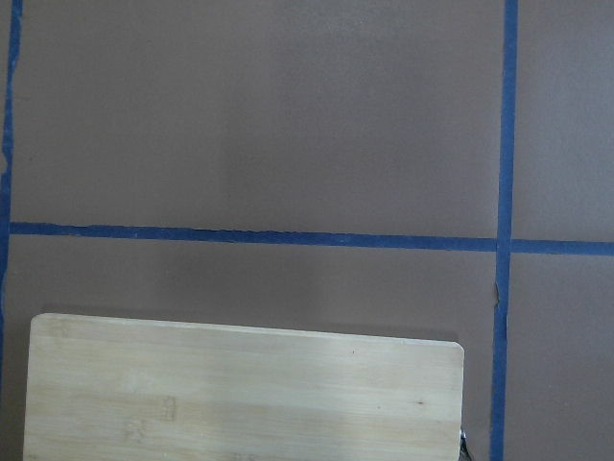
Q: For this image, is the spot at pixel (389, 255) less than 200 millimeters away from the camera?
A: Nope.
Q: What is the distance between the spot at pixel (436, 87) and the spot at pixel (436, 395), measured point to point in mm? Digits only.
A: 235
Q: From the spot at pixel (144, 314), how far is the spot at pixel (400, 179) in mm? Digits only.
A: 232
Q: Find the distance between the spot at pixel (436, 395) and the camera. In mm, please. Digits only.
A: 329
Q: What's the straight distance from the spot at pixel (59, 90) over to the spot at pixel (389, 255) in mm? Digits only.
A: 304
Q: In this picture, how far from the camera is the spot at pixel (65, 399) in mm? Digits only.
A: 346
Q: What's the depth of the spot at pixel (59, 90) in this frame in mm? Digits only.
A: 369
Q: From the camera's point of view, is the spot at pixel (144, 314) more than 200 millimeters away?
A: Yep.
